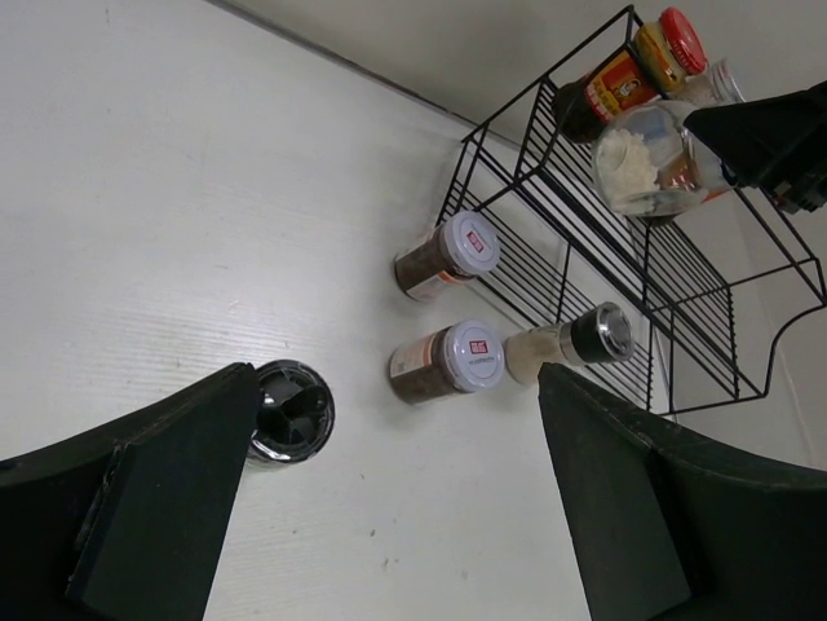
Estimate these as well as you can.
Counting only the direction the gripper points, the silver-lidded jar at <598, 337> is ahead of the jaw tips by 212 mm.
The lateral shift required before the jaws line up with the silver-lidded jar at <598, 337> is 183 mm to the right.
